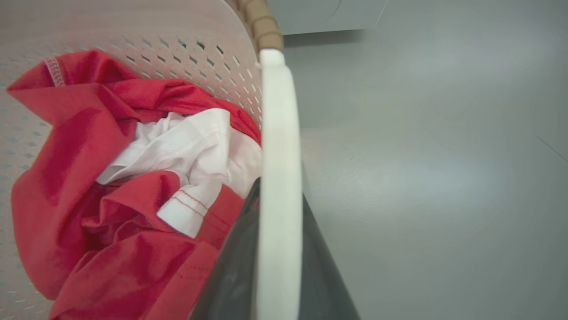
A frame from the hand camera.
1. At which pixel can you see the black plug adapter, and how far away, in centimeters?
not found
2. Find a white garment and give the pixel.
(190,146)
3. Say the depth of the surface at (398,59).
24.8 centimetres
